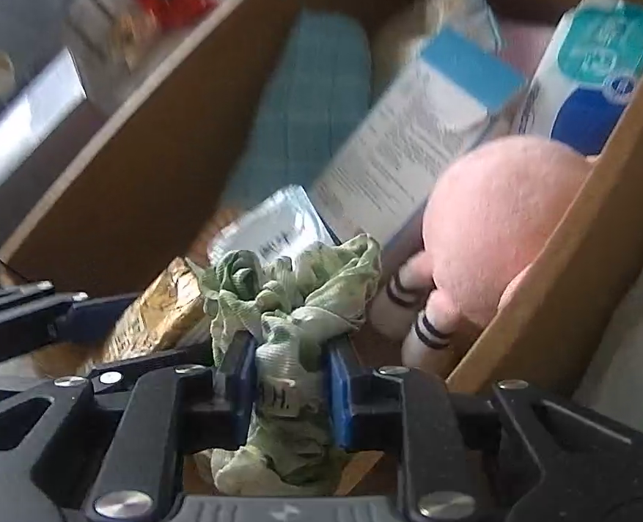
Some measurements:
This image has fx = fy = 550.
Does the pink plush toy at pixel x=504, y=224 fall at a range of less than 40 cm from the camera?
yes
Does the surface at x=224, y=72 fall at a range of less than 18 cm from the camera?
no
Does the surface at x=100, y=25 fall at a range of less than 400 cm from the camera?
yes
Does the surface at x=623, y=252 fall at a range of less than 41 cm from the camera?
yes
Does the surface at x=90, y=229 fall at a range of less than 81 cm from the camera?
yes
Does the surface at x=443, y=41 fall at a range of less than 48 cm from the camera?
yes
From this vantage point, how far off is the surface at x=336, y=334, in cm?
The scene depth at the surface at x=336, y=334 is 12.2 cm.
